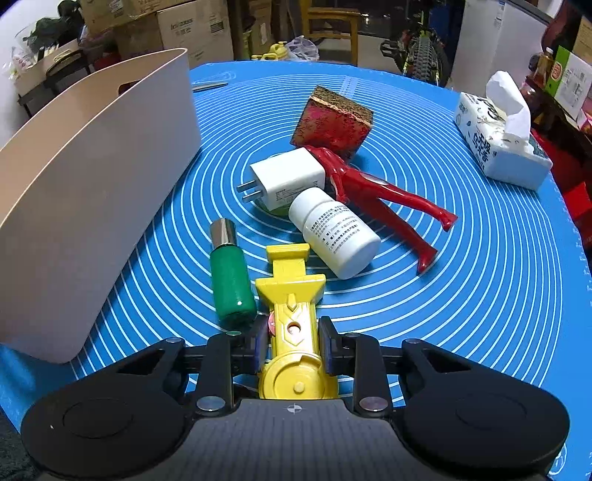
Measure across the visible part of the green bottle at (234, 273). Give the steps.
Actual size: about 2.4 cm
Edges: (211, 279), (248, 270)
Size in pixels = sqrt((248 - 211)^2 + (279 - 270)^2) = 38 px
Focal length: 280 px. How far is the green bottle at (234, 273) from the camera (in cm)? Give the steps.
Distance from the camera = focal length * actual size / size in pixels = 280 * 2.4 / 38 = 17.7 cm
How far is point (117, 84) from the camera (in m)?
0.232
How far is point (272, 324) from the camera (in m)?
0.140
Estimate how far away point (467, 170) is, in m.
0.252
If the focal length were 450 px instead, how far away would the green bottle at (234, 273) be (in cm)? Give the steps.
Distance from the camera = focal length * actual size / size in pixels = 450 * 2.4 / 38 = 28.4 cm
